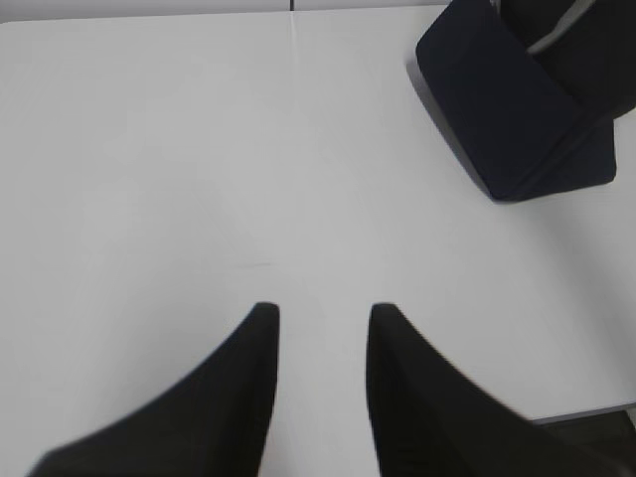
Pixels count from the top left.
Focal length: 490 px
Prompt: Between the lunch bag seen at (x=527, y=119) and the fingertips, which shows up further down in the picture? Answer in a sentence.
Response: The fingertips are further down in the picture.

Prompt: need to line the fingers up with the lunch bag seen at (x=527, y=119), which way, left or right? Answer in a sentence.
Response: Pretty sure it's right.

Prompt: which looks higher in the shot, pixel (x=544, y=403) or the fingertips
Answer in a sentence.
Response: The fingertips are higher in the shot.

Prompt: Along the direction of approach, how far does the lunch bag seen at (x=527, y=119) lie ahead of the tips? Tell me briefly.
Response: Around 34.1 centimetres to go.

